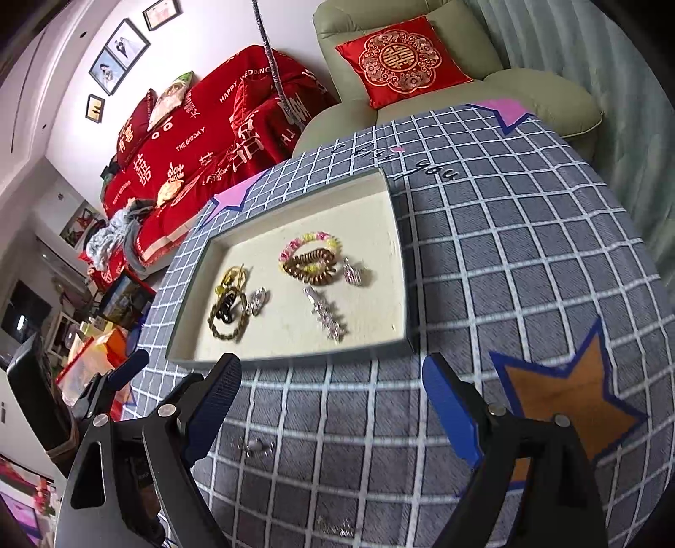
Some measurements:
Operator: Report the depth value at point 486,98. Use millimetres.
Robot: About 497 mm
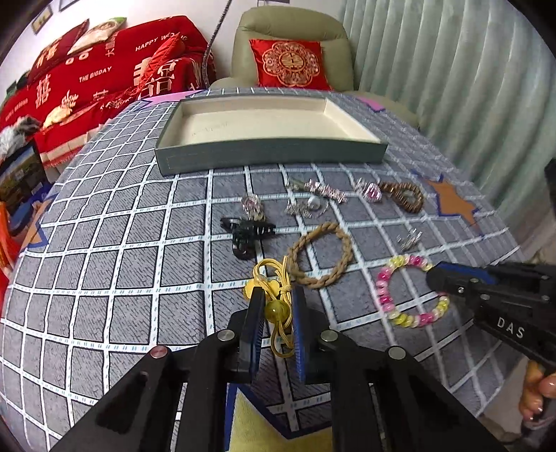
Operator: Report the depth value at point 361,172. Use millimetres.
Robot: About 256 mm
